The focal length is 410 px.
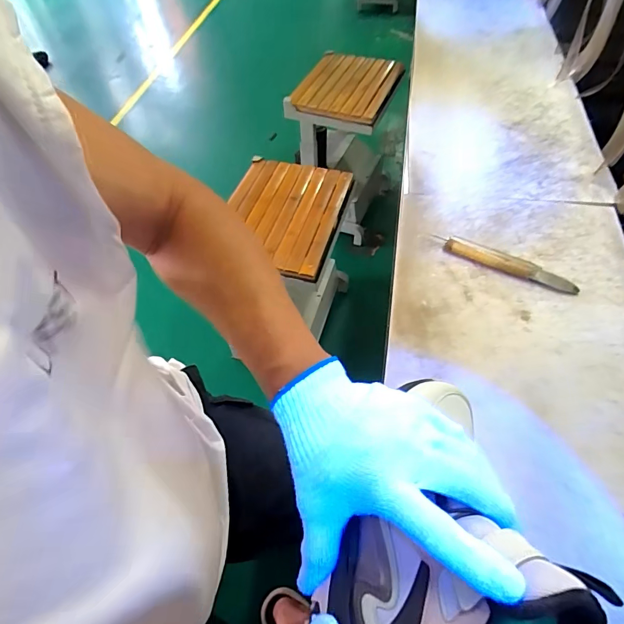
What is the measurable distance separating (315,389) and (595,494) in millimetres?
282

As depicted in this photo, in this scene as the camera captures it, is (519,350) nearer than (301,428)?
No

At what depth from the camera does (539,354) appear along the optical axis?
0.464 m

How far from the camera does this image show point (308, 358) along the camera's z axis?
33.6 cm

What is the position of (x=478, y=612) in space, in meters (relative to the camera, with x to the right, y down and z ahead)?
(0.092, 0.166, 0.227)

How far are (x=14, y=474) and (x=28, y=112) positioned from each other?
0.184m

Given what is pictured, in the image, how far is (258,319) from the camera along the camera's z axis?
346 mm

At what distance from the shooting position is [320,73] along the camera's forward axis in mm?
1376

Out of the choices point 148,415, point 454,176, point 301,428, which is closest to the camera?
point 301,428

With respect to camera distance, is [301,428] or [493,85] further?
[493,85]

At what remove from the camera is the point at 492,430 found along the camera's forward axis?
42.3cm

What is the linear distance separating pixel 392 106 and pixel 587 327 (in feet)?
6.871

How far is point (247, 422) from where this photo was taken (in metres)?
0.562

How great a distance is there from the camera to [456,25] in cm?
110.1

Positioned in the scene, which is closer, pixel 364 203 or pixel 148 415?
pixel 148 415

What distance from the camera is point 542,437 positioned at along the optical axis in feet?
1.336

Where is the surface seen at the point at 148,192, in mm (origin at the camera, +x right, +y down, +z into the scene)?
(-133, -97, 334)

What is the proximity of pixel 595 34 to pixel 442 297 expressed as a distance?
0.672m

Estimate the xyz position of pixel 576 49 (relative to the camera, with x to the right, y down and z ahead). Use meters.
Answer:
(0.511, -0.507, 0.794)

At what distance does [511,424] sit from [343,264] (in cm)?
120.2

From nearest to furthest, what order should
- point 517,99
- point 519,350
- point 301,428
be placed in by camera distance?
point 301,428 < point 519,350 < point 517,99

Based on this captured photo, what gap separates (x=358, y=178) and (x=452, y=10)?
2.006 ft

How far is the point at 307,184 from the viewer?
1062 mm
